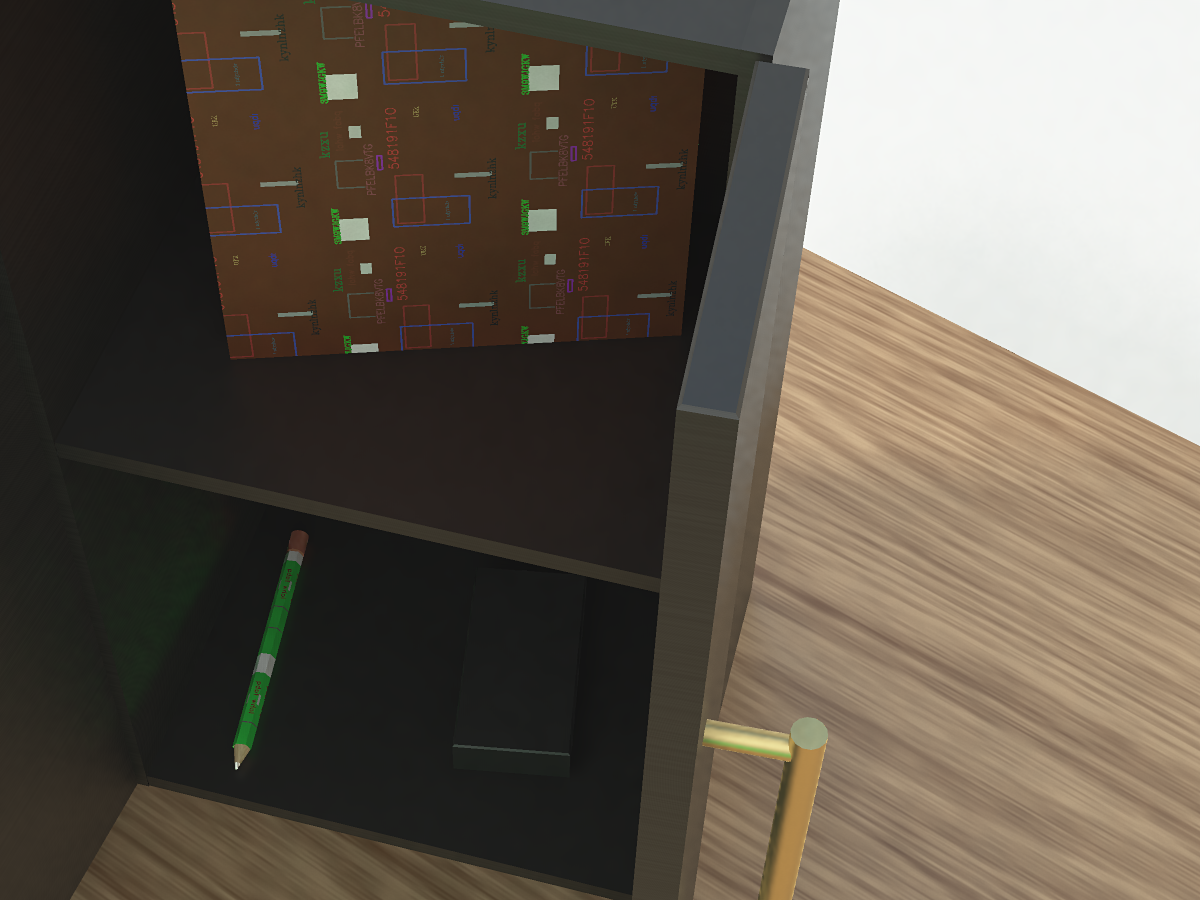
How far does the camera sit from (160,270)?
0.808 meters

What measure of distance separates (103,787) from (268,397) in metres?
0.233

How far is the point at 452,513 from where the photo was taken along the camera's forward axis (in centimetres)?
74.0

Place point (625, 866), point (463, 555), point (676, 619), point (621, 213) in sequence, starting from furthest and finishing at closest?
point (463, 555)
point (625, 866)
point (621, 213)
point (676, 619)

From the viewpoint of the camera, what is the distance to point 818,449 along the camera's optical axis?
42.47 inches

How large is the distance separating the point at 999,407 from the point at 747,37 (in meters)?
0.591

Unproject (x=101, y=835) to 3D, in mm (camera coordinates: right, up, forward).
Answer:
(-217, -168, 921)

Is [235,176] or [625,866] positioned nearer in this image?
[235,176]

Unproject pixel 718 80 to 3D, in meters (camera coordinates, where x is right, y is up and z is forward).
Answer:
(0.044, 0.137, 0.781)

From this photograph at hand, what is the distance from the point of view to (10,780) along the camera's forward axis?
814 mm

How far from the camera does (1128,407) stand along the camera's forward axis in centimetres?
200.9

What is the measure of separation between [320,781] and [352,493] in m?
0.241

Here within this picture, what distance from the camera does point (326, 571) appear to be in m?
1.012

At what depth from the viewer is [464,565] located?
40.03 inches

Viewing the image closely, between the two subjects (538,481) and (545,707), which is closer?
(538,481)

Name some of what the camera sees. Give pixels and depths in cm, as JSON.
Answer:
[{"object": "pencil", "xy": [269, 646], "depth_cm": 97.5}]

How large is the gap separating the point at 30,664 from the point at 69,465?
83 mm

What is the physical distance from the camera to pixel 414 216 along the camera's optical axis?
731 mm
